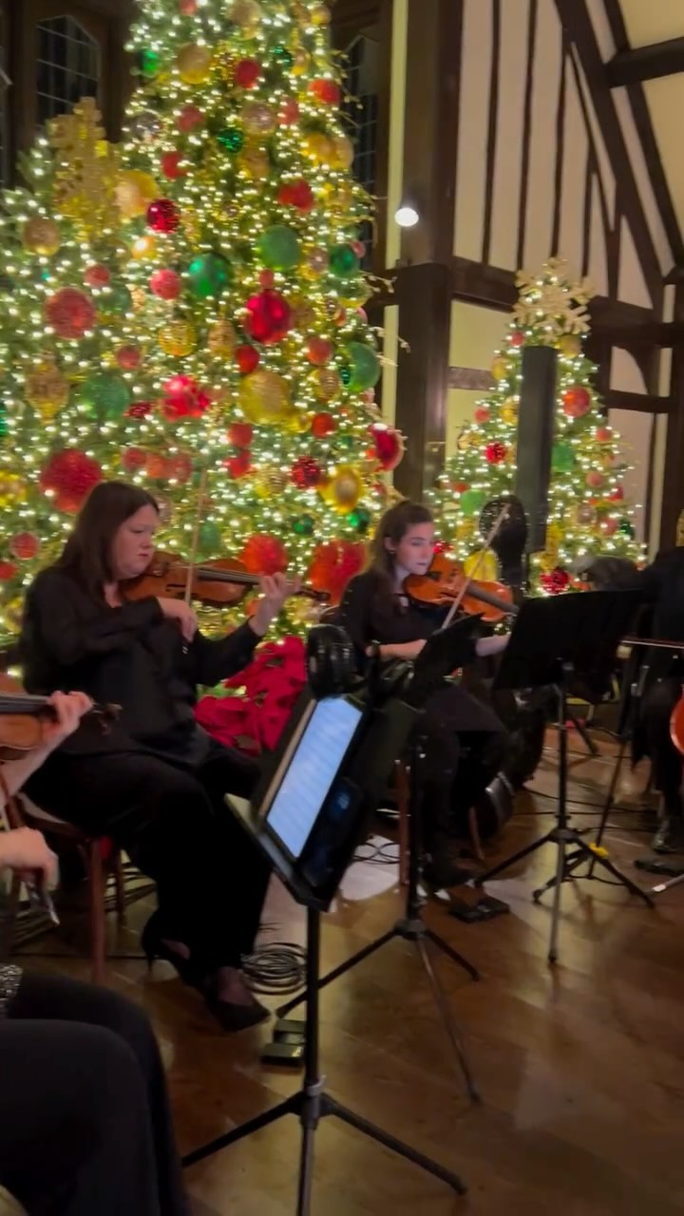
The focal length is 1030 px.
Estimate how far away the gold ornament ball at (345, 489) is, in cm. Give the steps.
Opposite edges: (356, 470), (329, 506)
Real size ≈ 20.8 cm
Size in the image = √((356 − 329)² + (506 − 470)²) = 45 px
Distance from the camera = focal length × real size ÷ size in the image = 1030 × 20.8 ÷ 45 = 476.1 cm
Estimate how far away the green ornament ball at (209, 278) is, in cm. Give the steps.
Opposite edges: (210, 252), (210, 298)
Real size ≈ 19.7 cm
Size in the image = 298 − 252 = 46 px
Distance from the camera = focal length × real size ÷ size in the image = 1030 × 19.7 ÷ 46 = 441.1 cm
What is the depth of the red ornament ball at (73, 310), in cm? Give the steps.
Opposite edges: (70, 287), (70, 338)
Real size ≈ 20.4 cm
Size in the image = 338 − 287 = 51 px
Distance from the camera = focal length × real size ÷ size in the image = 1030 × 20.4 ÷ 51 = 412.0 cm
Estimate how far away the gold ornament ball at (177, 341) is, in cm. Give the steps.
Opposite edges: (177, 319), (177, 357)
Real size ≈ 16.6 cm
Size in the image = 357 − 319 = 38 px
Distance from the camera = focal length × real size ÷ size in the image = 1030 × 16.6 ÷ 38 = 449.9 cm
